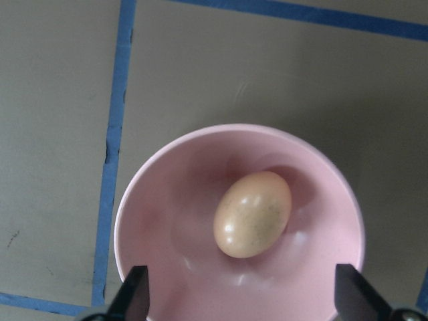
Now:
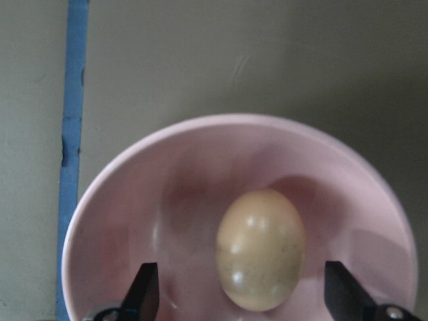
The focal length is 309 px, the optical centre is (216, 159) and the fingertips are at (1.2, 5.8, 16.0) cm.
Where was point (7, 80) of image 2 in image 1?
[67, 98]
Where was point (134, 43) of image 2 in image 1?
[164, 72]
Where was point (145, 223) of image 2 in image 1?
[169, 202]
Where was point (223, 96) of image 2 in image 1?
[229, 111]
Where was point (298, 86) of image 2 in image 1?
[285, 104]
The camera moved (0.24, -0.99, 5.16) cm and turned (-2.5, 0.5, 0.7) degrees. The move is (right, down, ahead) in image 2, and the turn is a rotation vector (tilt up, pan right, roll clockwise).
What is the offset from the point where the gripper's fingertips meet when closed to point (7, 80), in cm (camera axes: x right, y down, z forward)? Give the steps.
Match in image 1: (67, 98)
Lens distortion: small
Without the rotation = (67, 98) rotated by (2.5, -0.5, -0.7) degrees = (61, 85)
Parallax in x = 61 - 7 = 54 px
Pixels from centre = 61 - 216 = -155 px
Depth = (focal length * move right - pixels from centre * move ahead) / parallax = (309 * 0.24 - (-155) * 5.16) / 54 = (74.16 - (-799.8)) / 54 = 873.96 / 54 = 16.2 cm
Right of the camera = (x - centre x) * depth / focal length = (7 - 216) * 16.2 / 309 = -11.0 cm
Down from the camera = (y - centre y) * depth / focal length = (80 - 159) * 16.2 / 309 = -4.1 cm
Offset = (right, down, depth) - fingertips = (-11.0, -4.1, 16.2) - (1.2, 5.8, 16.0) = (-12.2, -9.9, 0.2) cm
Is that point where the fingertips would close? no
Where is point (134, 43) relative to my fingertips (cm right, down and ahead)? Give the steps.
Match in image 1: (164, 72)
Lens distortion: small
Without the rotation = (164, 72) rotated by (2.5, -0.5, -0.7) degrees = (159, 58)
Parallax in x = 159 - 134 = 25 px
Pixels from centre = 159 - 216 = -57 px
Depth = (focal length * move right - pixels from centre * move ahead) / parallax = (309 * 0.24 - (-57) * 5.16) / 25 = (74.16 - (-294.12)) / 25 = 368.28 / 25 = 14.7 cm
Right of the camera = (x - centre x) * depth / focal length = (134 - 216) * 14.7 / 309 = -3.9 cm
Down from the camera = (y - centre y) * depth / focal length = (43 - 159) * 14.7 / 309 = -5.5 cm
Offset = (right, down, depth) - fingertips = (-3.9, -5.5, 14.7) - (1.2, 5.8, 16.0) = (-5.1, -11.3, -1.3) cm
Is that point where the fingertips would close? no
